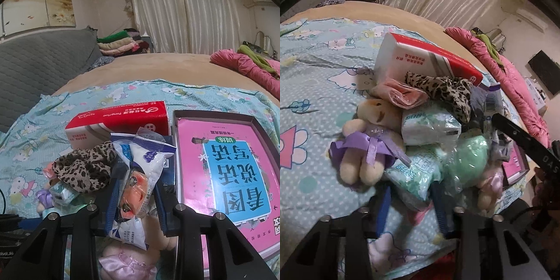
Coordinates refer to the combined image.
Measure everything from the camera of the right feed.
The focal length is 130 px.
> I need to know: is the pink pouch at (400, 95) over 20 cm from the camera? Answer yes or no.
No
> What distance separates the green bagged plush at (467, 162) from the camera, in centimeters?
12.1 cm
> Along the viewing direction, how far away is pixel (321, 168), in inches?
3.7 in
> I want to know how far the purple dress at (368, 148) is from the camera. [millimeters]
95 mm
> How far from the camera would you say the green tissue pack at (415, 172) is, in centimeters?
10.8 cm
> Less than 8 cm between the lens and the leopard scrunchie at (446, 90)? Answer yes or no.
No
